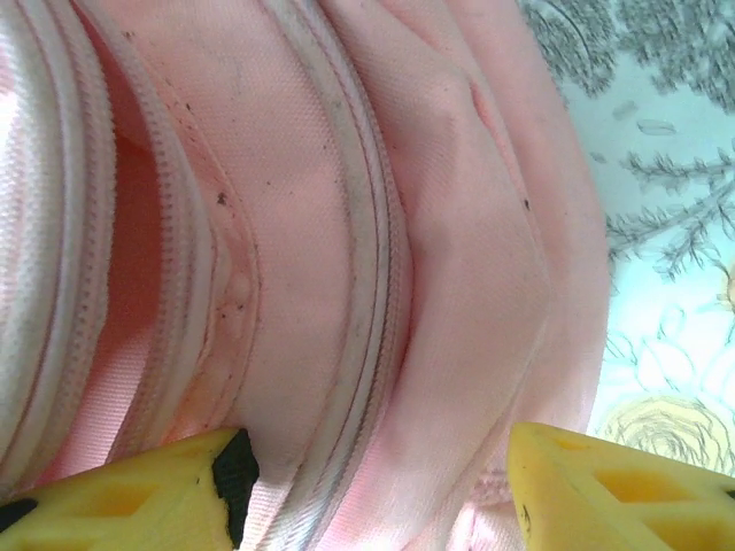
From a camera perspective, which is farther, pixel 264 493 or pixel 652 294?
pixel 652 294

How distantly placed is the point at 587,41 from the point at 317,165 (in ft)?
0.314

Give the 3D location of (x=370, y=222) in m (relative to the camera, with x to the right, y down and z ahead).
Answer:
(0.000, -0.011, 0.094)

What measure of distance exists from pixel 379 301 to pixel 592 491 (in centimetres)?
5.0

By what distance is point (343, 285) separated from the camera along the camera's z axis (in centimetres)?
9.3

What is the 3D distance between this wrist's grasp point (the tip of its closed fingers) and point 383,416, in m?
0.009

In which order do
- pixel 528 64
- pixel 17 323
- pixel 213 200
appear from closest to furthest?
pixel 17 323
pixel 213 200
pixel 528 64

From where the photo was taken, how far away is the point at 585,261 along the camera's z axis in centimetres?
12.4

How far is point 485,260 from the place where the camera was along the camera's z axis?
0.323 ft

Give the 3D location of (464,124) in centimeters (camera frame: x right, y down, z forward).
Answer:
(2.0, -3.3, 9.8)

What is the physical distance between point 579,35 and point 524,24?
0.058 feet

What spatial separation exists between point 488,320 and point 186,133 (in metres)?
0.075

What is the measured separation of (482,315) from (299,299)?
4.0cm

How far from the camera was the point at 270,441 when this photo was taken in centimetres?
9.3

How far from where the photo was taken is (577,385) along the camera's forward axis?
125mm

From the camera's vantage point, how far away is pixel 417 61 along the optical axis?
0.097m

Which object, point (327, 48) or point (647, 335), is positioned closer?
point (327, 48)

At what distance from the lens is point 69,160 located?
2.53 inches

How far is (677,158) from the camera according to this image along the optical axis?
0.414 feet

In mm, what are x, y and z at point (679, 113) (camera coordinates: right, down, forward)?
(87, -46, 125)

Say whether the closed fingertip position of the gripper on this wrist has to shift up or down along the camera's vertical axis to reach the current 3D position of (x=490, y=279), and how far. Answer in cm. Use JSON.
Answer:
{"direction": "up", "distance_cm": 3.5}

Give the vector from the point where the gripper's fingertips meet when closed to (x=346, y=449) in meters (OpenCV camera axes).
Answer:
(-0.006, 0.002, 0.002)

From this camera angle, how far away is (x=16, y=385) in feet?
0.202

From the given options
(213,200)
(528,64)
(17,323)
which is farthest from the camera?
(528,64)

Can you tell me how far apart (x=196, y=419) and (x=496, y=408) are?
0.214 feet

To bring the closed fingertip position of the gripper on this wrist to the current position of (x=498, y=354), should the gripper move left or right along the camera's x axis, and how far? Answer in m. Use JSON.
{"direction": "right", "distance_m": 0.028}

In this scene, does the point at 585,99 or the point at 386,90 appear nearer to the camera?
the point at 386,90
